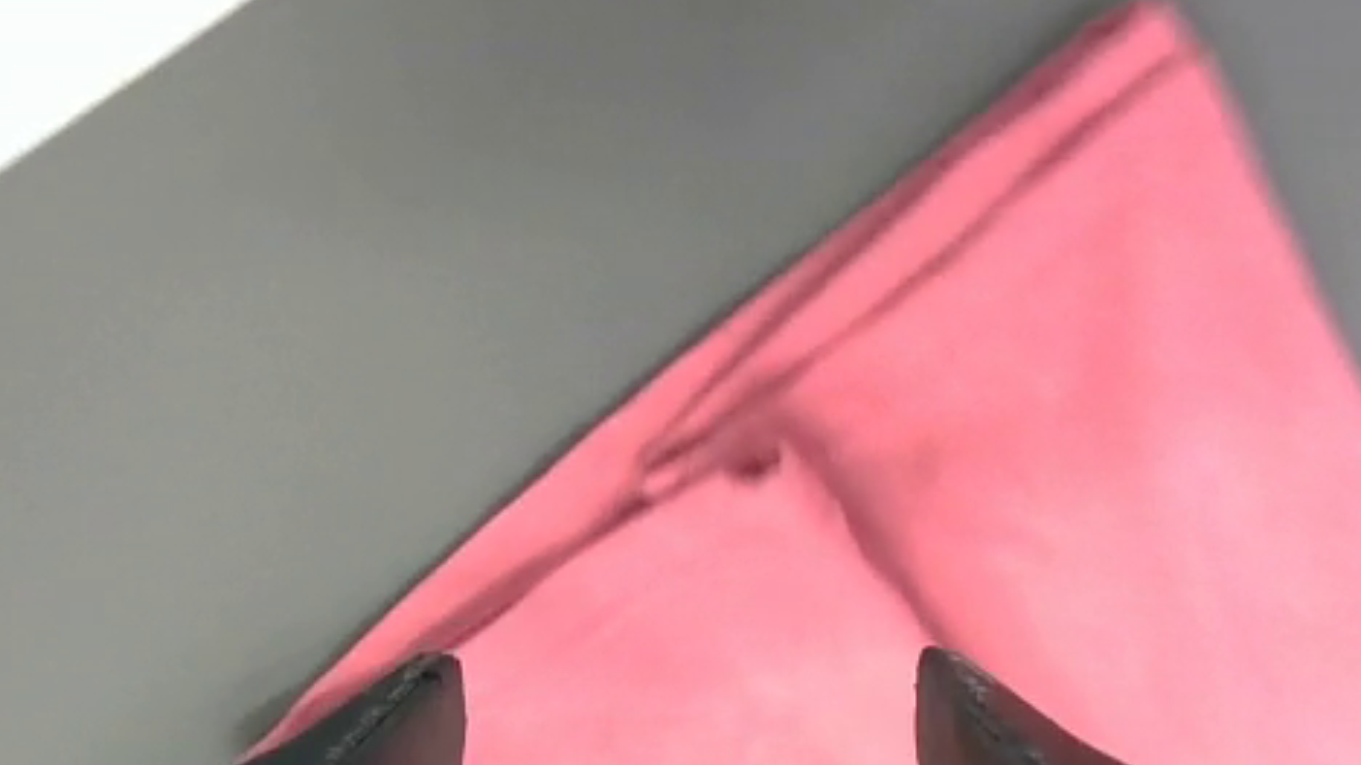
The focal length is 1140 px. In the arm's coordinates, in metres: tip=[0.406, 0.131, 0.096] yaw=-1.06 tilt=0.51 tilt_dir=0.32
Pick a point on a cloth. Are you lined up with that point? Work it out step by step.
Cloth: pixel (1048, 429)
Going straight down, the gripper lands at: (644, 484)
Error right in the picture ≈ 0.081 m
Error up in the picture ≈ 0.009 m
Picture right, in the arm's axes = (cos(yaw), sin(yaw)) = (cos(-1.06), sin(-1.06)) = (0.489, -0.872)
Picture up, in the arm's axes = (-sin(yaw), cos(yaw)) = (0.872, 0.489)
Move = error right · picture right + error up · picture up = 0.081 · (0.489, -0.872) + 0.009 · (0.872, 0.489) = (0.047, -0.066) m
New position = tip + move = (0.406, 0.131) + (0.047, -0.066) = (0.453, 0.065) m
Length of the move = √(0.047² + (-0.066)²) = 0.081 m
Lined up (within 0.02 m)? 0.081 ≥ 0.02, so no
